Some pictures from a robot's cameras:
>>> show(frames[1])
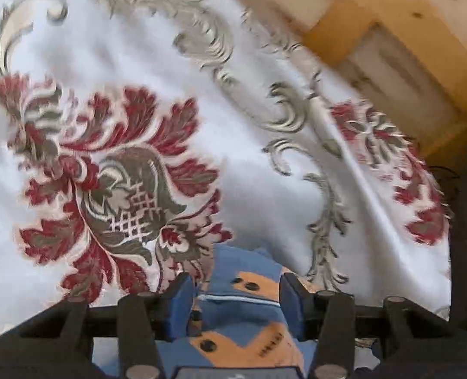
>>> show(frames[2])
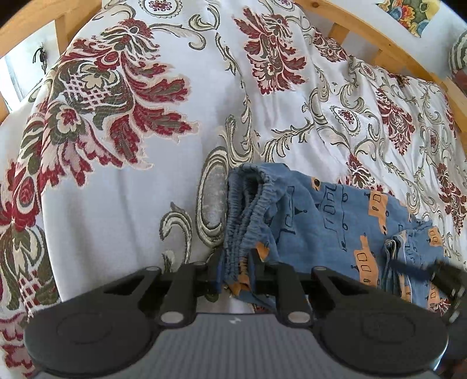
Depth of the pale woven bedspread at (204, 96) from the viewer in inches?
6.6 in, roughly.
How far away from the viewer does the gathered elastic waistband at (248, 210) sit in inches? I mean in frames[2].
Somewhere near 6.2 in.
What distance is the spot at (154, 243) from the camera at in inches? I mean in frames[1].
Its depth is about 7.5 in.
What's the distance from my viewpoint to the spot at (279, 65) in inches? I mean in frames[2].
Its depth is about 12.2 in.
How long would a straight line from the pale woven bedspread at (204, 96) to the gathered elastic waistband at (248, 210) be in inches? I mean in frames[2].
It comes to 4.1 in.
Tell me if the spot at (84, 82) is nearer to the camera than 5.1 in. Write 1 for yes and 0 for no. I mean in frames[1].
0
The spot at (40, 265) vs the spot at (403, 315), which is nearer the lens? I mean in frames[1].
The spot at (403, 315), by the look of it.
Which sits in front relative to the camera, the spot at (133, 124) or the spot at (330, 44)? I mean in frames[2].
Pretty sure it's the spot at (133, 124).
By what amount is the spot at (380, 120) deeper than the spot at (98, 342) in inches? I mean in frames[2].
That's about 12.8 in.
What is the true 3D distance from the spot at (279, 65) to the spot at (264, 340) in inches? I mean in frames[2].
approx 14.9 in
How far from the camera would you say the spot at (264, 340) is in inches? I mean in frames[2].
Estimated at 2.0 in.
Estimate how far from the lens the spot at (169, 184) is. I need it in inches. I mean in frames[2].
Approximately 5.1 in.
